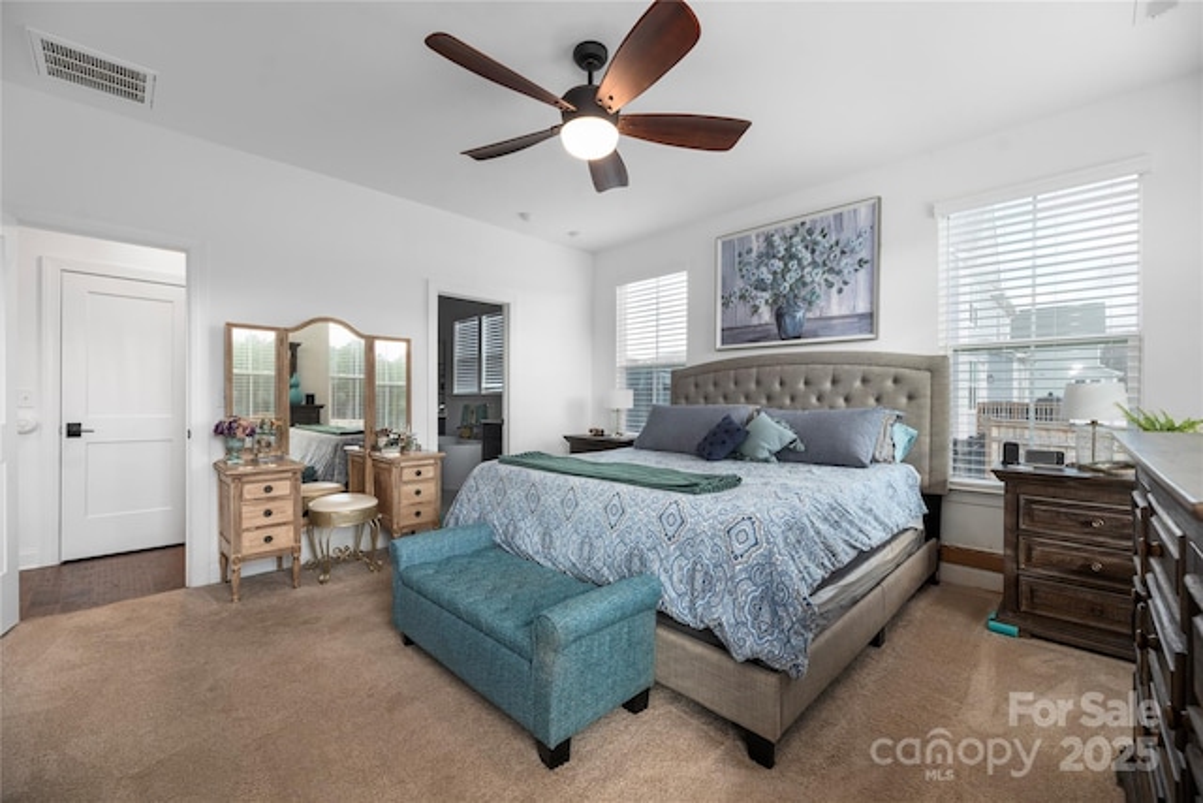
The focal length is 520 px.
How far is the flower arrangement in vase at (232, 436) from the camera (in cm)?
326.2
